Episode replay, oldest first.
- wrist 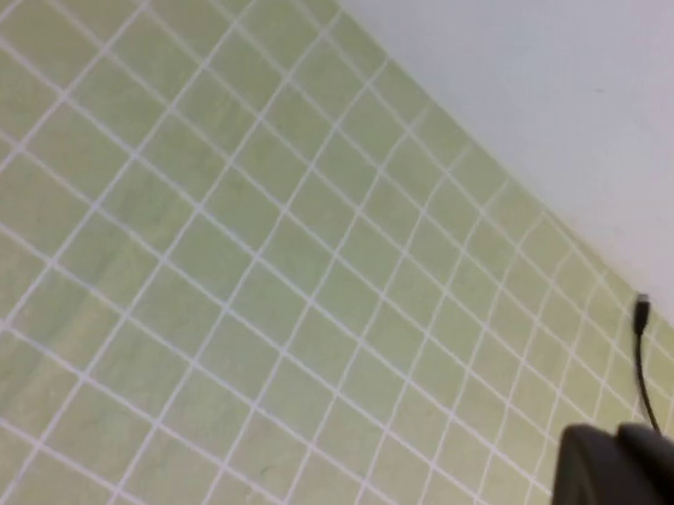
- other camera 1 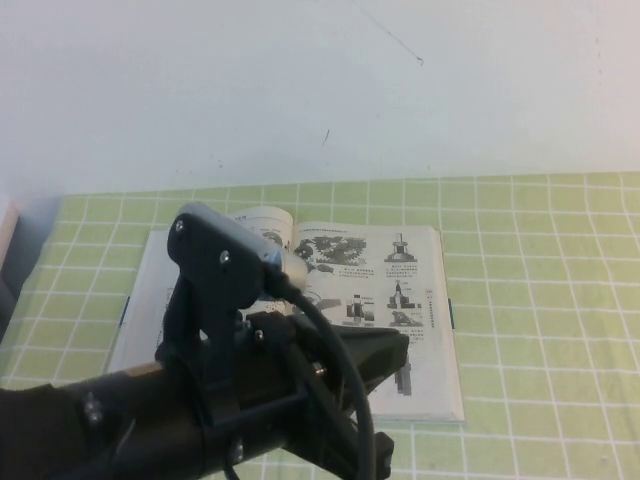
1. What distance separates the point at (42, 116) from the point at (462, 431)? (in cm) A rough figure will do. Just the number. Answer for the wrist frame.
34
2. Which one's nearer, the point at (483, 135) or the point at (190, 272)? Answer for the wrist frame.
point at (190, 272)
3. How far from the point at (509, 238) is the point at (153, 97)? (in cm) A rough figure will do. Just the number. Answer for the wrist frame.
30
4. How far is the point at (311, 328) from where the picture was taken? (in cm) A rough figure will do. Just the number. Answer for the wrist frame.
46
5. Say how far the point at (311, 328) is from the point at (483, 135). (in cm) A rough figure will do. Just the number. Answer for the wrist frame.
21
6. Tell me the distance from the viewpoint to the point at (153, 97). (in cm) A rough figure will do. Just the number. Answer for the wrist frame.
42
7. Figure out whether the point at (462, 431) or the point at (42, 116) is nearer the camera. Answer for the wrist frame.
point at (42, 116)
